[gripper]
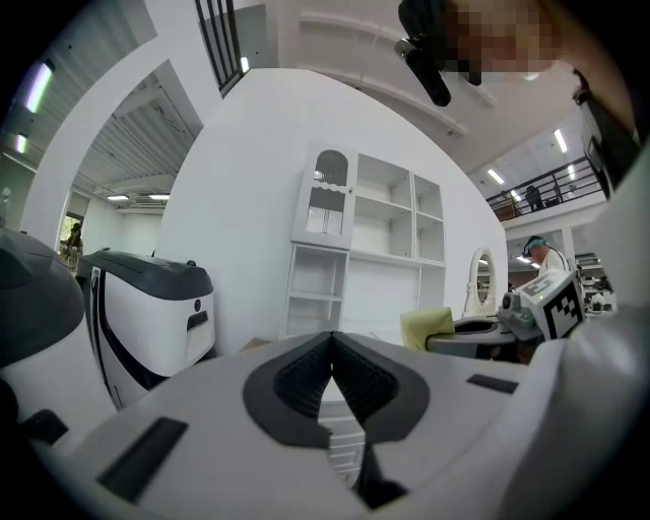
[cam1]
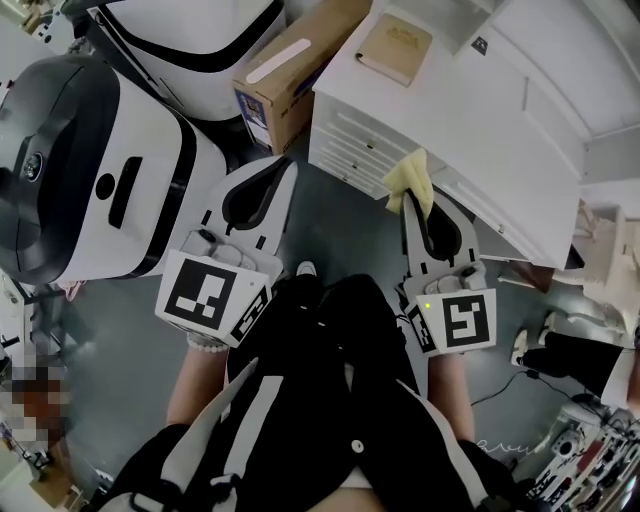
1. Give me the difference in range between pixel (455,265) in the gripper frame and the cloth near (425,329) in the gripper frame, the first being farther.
105.9 cm.
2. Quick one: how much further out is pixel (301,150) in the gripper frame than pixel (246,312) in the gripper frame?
17.2 cm.
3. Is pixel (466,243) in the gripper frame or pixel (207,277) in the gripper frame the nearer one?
Pixel (207,277) in the gripper frame.
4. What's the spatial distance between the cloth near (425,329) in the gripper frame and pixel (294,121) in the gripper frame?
167.0 cm.
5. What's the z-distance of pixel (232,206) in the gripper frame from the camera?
94.8 cm.
